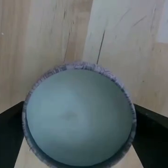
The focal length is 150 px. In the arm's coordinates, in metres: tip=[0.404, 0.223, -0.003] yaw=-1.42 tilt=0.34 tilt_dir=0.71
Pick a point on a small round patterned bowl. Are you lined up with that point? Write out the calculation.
Small round patterned bowl: at (78, 116)
Going straight down, the gripper lands at: (79, 109)
Offset right in the image ≈ 0.001 m
Offset up in the image ≈ 0.001 m
Image right, in the arm's axes = (cos(yaw), sin(yaw)) = (cos(-1.42), sin(-1.42)) = (0.150, -0.989)
Image up, in the arm's axes = (-sin(yaw), cos(yaw)) = (0.989, 0.150)
Move = offset right × image right + offset up × image up = 0.001 × (0.150, -0.989) + 0.001 × (0.989, 0.150) = (0.001, -0.001) m
New position = tip + move = (0.404, 0.223) + (0.001, -0.001) = (0.405, 0.222) m
Length of the move = √(0.001² + (-0.001)²) = 0.001 m
Lined up (within 0.02 m)? 0.001 < 0.02, so yes
